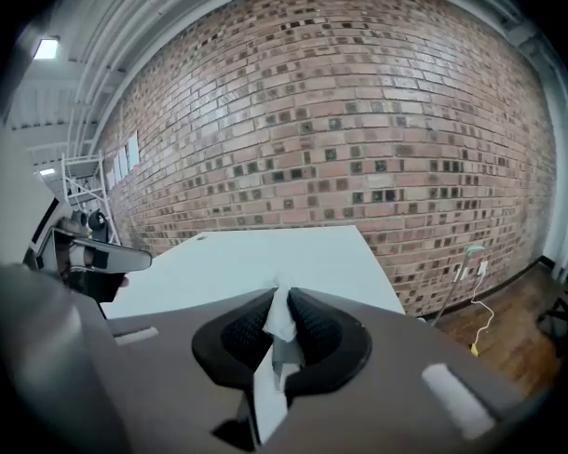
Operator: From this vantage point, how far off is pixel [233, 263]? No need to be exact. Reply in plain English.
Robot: Around 15 in.
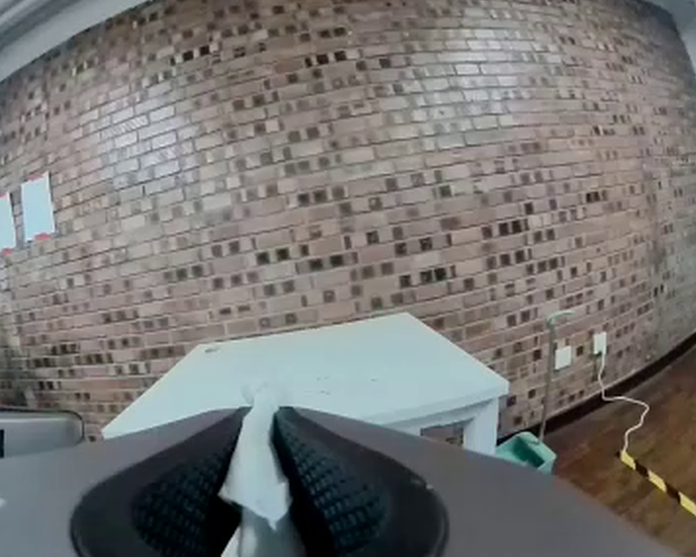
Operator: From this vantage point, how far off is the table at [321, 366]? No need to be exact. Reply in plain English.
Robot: Around 28 in.
